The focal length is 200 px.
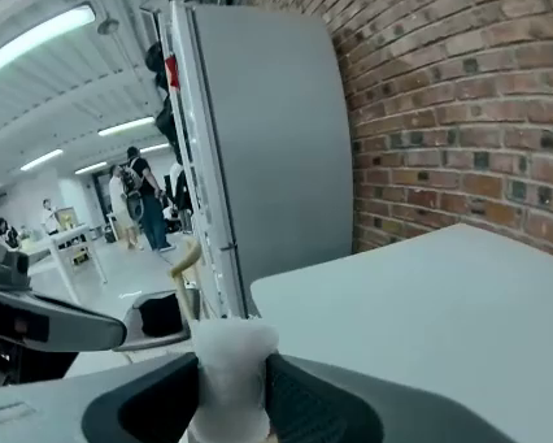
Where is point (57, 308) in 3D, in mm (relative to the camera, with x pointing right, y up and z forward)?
(-148, -54, 73)

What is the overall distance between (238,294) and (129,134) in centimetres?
490.4

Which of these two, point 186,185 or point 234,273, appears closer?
point 234,273

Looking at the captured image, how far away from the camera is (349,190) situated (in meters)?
0.776

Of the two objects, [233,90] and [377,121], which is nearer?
[233,90]

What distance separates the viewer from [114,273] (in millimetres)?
2131

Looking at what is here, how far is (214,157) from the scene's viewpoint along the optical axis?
55.6cm

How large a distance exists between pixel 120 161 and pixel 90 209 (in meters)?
1.417

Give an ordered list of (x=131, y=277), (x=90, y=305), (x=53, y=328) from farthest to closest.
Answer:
(x=131, y=277) → (x=90, y=305) → (x=53, y=328)

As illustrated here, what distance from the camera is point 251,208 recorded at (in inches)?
24.58

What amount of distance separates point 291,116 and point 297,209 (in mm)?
308

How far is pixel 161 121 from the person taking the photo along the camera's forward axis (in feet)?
3.101

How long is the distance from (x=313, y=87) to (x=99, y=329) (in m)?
0.817

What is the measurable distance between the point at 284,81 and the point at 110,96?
12.725 ft

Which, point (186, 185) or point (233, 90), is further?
point (186, 185)

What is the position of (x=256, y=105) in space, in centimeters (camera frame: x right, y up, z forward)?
(-4.9, 35.7, 58.1)

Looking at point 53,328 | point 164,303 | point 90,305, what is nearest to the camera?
point 53,328

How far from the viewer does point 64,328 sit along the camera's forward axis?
2.78 inches

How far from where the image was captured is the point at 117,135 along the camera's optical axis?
3513 millimetres

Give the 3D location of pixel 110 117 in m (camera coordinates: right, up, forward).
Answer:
(-3.327, 2.439, 3.148)

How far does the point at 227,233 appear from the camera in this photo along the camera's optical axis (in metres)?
0.603

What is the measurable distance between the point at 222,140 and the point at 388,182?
57.9 cm

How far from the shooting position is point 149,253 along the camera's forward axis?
2777 mm
